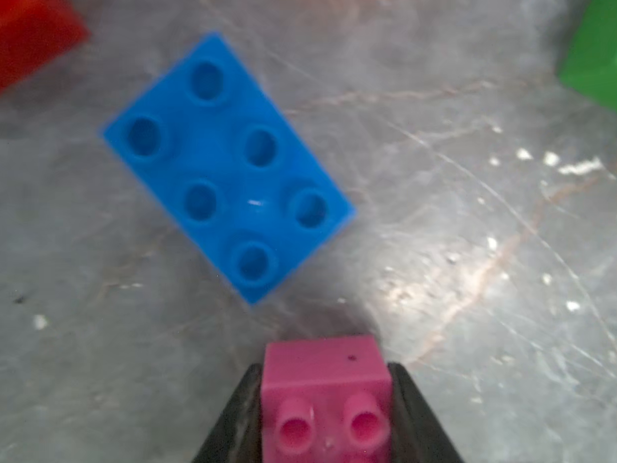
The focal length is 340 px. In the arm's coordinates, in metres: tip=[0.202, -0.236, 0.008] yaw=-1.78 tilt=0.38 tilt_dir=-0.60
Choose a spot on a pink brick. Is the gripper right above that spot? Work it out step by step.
Pink brick: at (326, 359)
Going straight down, the gripper lands at: (323, 376)
Offset right in the image ≈ 0.000 m
Offset up in the image ≈ 0.009 m
Image right, in the arm's axes = (cos(yaw), sin(yaw)) = (cos(-1.78), sin(-1.78)) = (-0.208, -0.978)
Image up, in the arm's axes = (-sin(yaw), cos(yaw)) = (0.978, -0.208)
Move = offset right × image right + offset up × image up = 0.000 × (-0.208, -0.978) + 0.009 × (0.978, -0.208) = (0.009, -0.002) m
Goal = tip + move = (0.202, -0.236) + (0.009, -0.002) = (0.211, -0.238) m
Distance to move = √(0.009² + (-0.002)²) = 0.009 m
Lined up (within 0.02 m)? 0.009 < 0.02, so yes
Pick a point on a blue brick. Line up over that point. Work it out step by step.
Blue brick: at (226, 166)
Going straight down, the gripper lands at: (323, 376)
Offset right in the image ≈ -0.022 m
Offset up in the image ≈ 0.058 m
Image right, in the arm's axes = (cos(yaw), sin(yaw)) = (cos(-1.78), sin(-1.78)) = (-0.208, -0.978)
Image up, in the arm's axes = (-sin(yaw), cos(yaw)) = (0.978, -0.208)
Move = offset right × image right + offset up × image up = -0.022 × (-0.208, -0.978) + 0.058 × (0.978, -0.208) = (0.061, 0.009) m
Goal = tip + move = (0.202, -0.236) + (0.061, 0.009) = (0.263, -0.227) m
Distance to move = √(0.061² + 0.009²) = 0.062 m
Already lined up (within 0.02 m)? 0.062 ≥ 0.02, so no
